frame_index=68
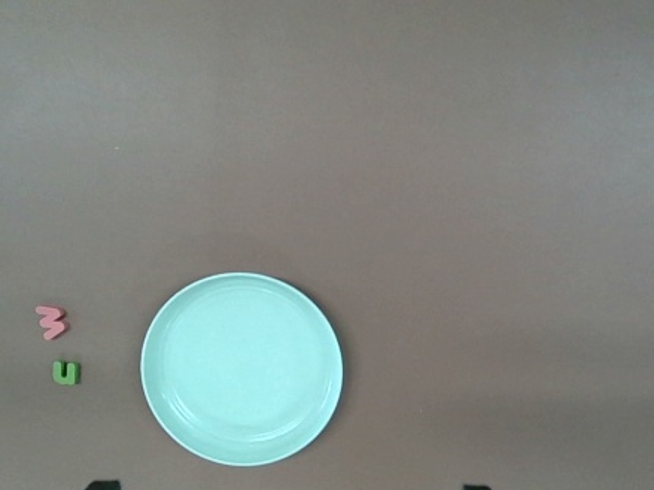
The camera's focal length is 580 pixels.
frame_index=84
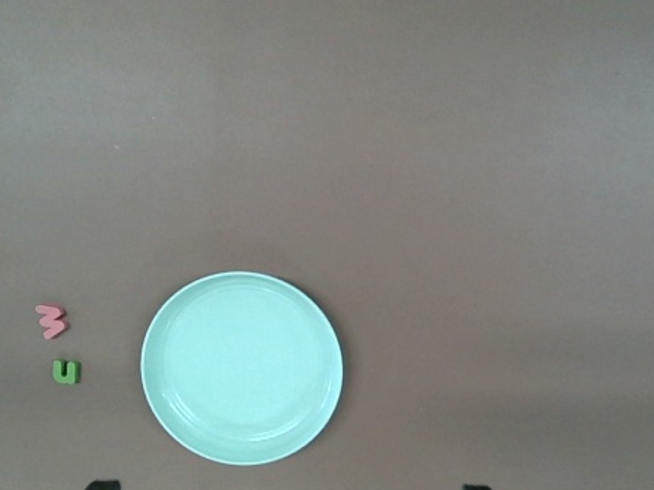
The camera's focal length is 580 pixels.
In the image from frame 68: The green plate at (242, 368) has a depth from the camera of 0.581 m.
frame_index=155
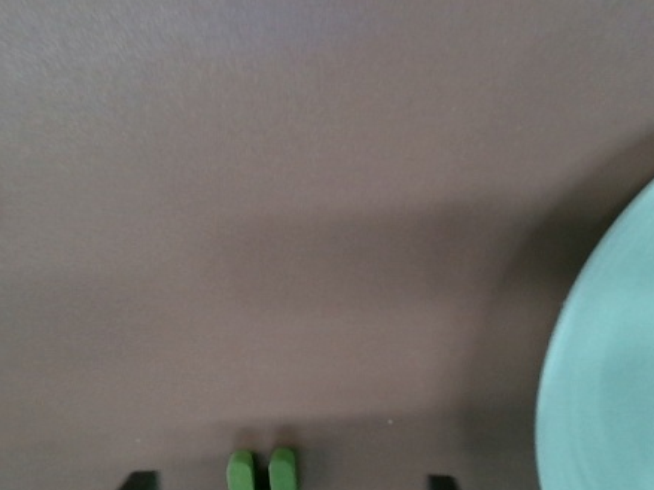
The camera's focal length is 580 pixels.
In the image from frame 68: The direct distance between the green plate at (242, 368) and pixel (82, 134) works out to 0.276 m.
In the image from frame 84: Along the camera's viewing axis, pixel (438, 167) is 0.559 m out.
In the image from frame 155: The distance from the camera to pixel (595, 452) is 0.187 m.
